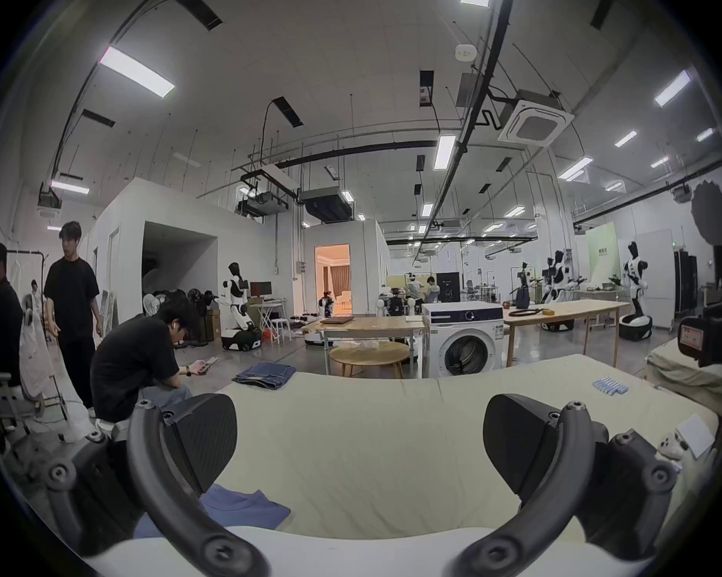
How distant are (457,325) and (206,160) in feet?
25.985

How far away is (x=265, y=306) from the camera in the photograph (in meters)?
4.461

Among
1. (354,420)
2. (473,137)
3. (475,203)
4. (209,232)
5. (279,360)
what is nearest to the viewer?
(354,420)

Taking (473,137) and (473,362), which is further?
(473,137)

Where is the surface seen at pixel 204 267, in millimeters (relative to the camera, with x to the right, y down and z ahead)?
(-3761, -502, 4453)

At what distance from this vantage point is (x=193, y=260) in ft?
14.873

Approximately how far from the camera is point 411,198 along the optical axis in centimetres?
890.9

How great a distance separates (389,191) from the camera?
8851 mm

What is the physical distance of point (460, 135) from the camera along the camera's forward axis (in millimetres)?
3423

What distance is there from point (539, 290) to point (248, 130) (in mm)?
9322

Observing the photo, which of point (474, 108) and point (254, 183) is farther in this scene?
point (254, 183)

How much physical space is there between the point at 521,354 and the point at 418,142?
13.382ft

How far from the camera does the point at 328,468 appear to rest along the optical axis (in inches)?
17.86

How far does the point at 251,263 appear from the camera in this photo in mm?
5490

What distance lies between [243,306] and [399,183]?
24.298 feet

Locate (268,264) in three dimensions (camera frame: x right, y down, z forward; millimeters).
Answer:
(-2736, -710, 6139)

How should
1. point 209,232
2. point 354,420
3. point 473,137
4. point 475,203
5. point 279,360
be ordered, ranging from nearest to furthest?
1. point 354,420
2. point 279,360
3. point 209,232
4. point 473,137
5. point 475,203

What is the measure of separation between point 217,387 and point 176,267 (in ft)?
15.070

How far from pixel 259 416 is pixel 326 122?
20.252 feet

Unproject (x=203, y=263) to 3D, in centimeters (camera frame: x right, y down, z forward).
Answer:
(-379.6, -59.9, 445.7)

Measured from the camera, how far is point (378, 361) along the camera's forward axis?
1769 mm

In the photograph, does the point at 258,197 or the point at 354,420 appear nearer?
the point at 354,420

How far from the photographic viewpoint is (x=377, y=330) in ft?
5.345
